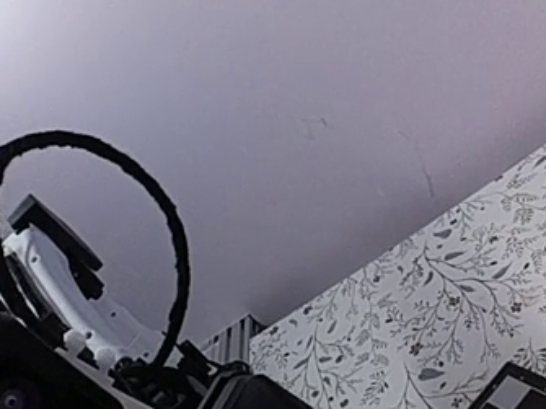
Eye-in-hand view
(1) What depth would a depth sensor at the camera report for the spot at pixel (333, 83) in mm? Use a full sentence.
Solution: From the viewpoint of this photo, the spot at pixel (333, 83) is 788 mm away.
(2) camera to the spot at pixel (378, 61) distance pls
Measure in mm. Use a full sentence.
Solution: In camera coordinates, the spot at pixel (378, 61) has a depth of 775 mm.
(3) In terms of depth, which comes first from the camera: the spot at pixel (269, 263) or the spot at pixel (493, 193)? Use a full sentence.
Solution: Of the two, the spot at pixel (269, 263) and the spot at pixel (493, 193), the one nearest the camera is the spot at pixel (493, 193).
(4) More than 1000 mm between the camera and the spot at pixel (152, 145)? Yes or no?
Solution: no
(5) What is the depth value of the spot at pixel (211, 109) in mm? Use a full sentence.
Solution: The picture puts the spot at pixel (211, 109) at a depth of 794 mm.
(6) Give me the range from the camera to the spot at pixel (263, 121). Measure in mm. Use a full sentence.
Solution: Measured from the camera, the spot at pixel (263, 121) is 806 mm away.
